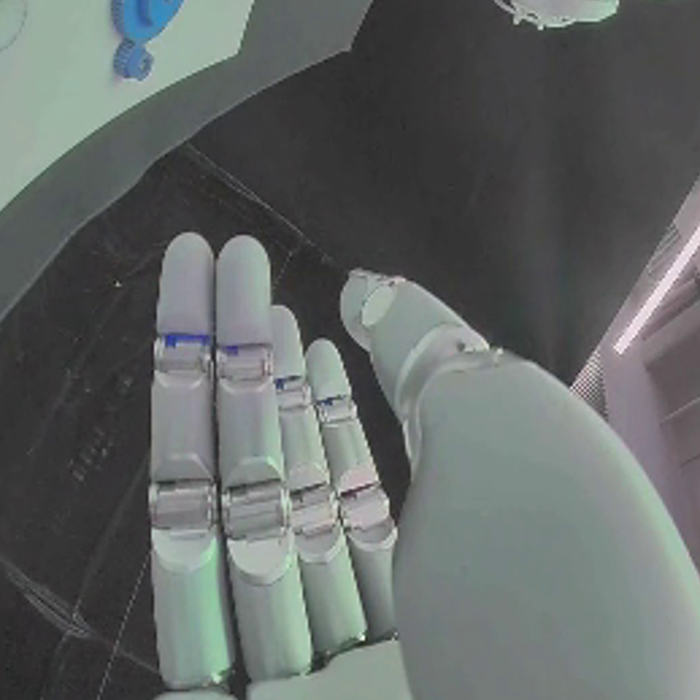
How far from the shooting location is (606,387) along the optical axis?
1770 millimetres

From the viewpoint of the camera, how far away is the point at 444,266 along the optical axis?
105.9 cm

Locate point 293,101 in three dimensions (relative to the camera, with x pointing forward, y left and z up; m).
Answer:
(0.844, 0.156, 0.487)

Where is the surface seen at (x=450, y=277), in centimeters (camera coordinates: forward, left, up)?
(107.6, -29.6, 18.1)

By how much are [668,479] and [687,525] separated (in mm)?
321

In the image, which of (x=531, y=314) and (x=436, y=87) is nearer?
(x=436, y=87)

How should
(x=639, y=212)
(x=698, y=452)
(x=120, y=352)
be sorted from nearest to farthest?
(x=120, y=352) < (x=639, y=212) < (x=698, y=452)

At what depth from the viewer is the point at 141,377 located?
0.689 meters

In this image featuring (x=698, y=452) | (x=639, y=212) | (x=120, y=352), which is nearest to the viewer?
(x=120, y=352)

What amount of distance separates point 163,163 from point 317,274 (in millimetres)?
480

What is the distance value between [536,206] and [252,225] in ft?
2.540

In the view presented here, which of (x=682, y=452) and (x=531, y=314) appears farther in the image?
(x=682, y=452)

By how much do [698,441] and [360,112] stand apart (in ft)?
9.424

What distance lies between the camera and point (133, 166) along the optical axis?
0.927ft

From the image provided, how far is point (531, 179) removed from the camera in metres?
0.885

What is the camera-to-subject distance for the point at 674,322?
228.7cm

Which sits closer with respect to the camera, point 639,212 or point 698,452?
point 639,212

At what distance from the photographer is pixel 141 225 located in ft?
2.595

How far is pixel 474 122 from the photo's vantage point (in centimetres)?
82.8

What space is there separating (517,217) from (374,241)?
411 millimetres

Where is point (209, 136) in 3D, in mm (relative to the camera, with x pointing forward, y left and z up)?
(895, 379, 447)

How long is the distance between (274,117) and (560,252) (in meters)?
0.864

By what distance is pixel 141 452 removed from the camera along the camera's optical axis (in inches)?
25.48
